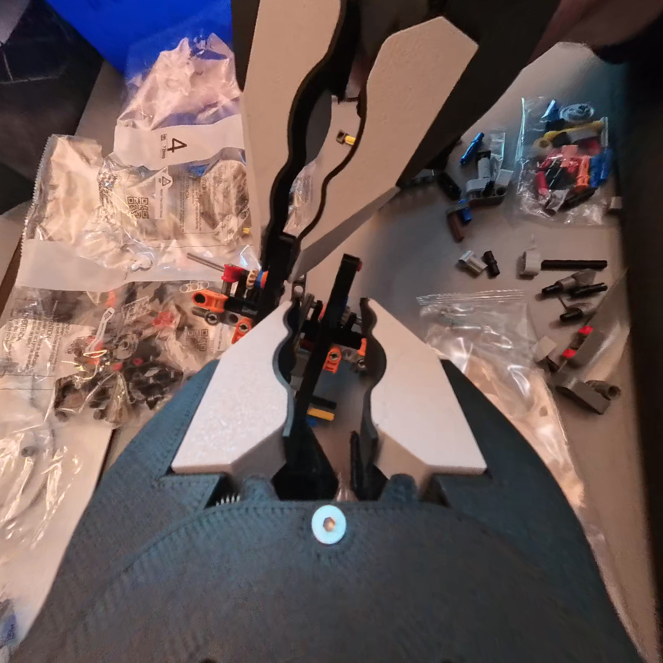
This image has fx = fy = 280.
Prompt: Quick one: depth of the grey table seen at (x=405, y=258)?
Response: About 192 millimetres.

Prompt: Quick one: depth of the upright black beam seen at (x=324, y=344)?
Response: About 143 millimetres.

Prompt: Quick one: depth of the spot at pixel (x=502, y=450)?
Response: About 65 millimetres.

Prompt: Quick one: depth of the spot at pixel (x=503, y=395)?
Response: About 155 millimetres.

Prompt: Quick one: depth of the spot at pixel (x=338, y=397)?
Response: About 179 millimetres.

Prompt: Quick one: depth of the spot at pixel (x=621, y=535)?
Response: About 132 millimetres.

